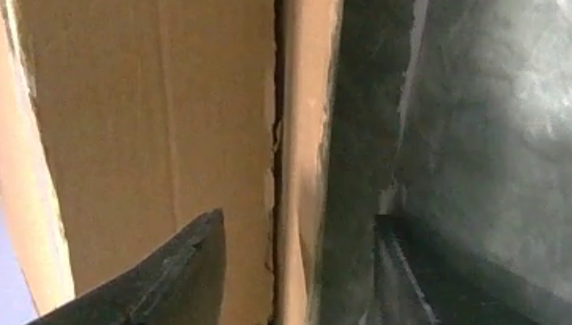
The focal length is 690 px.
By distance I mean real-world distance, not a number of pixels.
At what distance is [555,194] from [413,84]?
0.038m

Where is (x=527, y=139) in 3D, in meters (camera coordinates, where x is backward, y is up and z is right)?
(-0.112, 0.004, 0.040)

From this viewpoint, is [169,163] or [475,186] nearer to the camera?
[475,186]

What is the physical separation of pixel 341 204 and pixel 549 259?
0.066 m

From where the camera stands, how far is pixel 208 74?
0.519 ft

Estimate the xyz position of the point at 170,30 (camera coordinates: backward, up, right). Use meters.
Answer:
(-0.149, 0.029, -0.025)

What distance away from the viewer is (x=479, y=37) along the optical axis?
116 mm

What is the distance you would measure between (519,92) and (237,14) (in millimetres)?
70

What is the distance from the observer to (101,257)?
0.169 m

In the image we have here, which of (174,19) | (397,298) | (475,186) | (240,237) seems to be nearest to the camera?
(397,298)

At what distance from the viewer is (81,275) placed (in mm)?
169

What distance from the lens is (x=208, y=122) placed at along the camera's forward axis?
16.4cm

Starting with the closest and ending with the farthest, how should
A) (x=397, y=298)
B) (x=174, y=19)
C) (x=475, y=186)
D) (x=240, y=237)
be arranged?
(x=397, y=298) → (x=475, y=186) → (x=174, y=19) → (x=240, y=237)

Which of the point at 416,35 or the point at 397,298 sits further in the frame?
the point at 416,35

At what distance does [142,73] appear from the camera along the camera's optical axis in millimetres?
151

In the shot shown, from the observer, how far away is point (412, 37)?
13.2 centimetres

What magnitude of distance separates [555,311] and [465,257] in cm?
2.2

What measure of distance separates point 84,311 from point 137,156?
0.235ft

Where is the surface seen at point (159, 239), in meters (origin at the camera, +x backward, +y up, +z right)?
(-0.174, -0.019, -0.031)

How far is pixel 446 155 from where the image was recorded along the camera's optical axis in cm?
13.1

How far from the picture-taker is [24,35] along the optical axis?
5.33 inches

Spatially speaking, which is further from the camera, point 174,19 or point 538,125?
point 174,19
